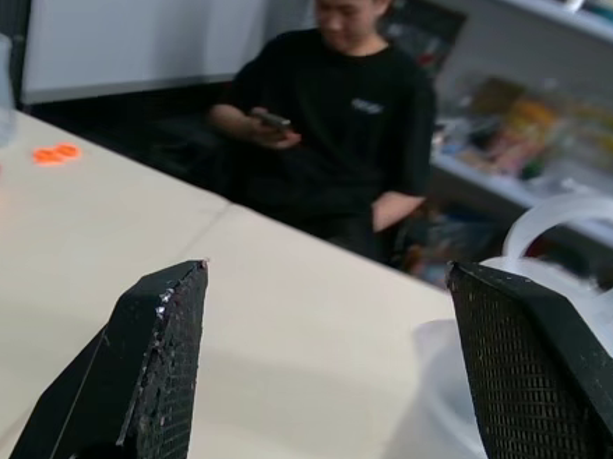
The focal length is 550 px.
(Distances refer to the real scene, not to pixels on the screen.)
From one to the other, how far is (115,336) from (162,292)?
0.033ft

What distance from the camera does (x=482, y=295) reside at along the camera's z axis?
0.091 metres

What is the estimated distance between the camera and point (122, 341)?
0.069 metres

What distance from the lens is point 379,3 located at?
121.9 centimetres

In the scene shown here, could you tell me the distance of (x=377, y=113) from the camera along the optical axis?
4.107 feet

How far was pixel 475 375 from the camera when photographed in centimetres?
9.5

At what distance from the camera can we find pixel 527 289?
0.275ft

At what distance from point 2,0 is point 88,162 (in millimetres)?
430

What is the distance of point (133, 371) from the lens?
0.211 ft

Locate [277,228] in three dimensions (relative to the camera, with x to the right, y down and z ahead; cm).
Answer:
(-4.3, -0.2, 77.7)

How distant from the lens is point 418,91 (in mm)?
1255

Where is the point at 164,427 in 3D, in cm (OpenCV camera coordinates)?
(-1.9, 2.6, 7.0)

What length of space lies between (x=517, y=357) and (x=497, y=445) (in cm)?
1.6

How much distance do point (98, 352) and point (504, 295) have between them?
0.188 ft

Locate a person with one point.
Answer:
[341,109]
